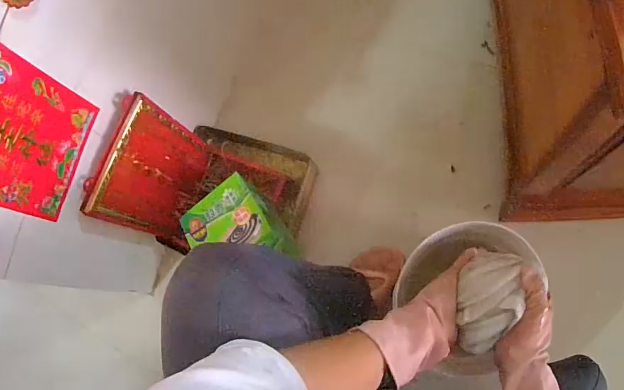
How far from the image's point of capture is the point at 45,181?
517mm

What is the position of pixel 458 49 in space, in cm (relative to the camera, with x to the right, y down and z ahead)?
(30.8, -29.1, 82.5)

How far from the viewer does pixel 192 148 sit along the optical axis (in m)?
0.779

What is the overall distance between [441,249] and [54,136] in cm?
53.9

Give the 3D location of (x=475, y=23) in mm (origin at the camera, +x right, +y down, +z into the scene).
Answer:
(356, -353, 826)

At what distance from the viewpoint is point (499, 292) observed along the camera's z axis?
439 mm

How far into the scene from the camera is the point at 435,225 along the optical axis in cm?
76.7

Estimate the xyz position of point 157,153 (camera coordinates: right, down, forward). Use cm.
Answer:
(-26.2, -6.6, 69.9)

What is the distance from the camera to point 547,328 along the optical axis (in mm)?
433

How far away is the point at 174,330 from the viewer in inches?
14.74

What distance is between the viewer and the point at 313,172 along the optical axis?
2.576ft

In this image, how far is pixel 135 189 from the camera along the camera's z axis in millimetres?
677

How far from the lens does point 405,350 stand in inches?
16.30

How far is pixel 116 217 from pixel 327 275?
0.350m
